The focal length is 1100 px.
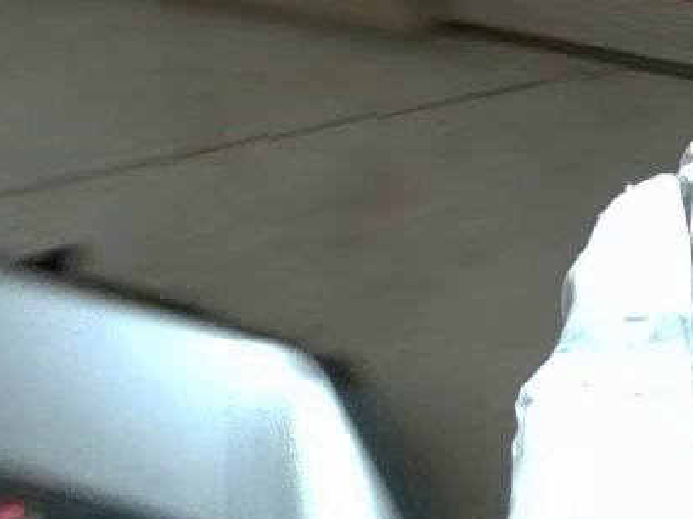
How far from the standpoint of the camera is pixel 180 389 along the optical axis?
21.95 inches

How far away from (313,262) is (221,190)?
92 millimetres

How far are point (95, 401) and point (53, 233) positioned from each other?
35.1cm

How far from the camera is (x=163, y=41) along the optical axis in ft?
2.954

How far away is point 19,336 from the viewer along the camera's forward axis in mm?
587

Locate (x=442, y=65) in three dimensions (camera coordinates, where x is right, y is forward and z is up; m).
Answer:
(0.075, 0.833, 0.147)

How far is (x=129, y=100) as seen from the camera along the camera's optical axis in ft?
2.945

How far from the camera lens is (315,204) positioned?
2.753ft

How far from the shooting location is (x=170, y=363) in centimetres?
56.1

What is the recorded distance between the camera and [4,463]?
577 millimetres

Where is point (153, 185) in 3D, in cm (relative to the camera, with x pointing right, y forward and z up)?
(-13.8, 87.9, 5.6)

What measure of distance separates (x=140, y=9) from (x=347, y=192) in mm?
229

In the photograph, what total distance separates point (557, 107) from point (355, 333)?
222mm

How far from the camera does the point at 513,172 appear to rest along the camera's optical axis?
800 mm

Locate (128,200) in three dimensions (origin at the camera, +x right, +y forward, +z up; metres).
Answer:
(-0.157, 0.882, 0.044)

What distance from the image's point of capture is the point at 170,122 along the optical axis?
88.5cm
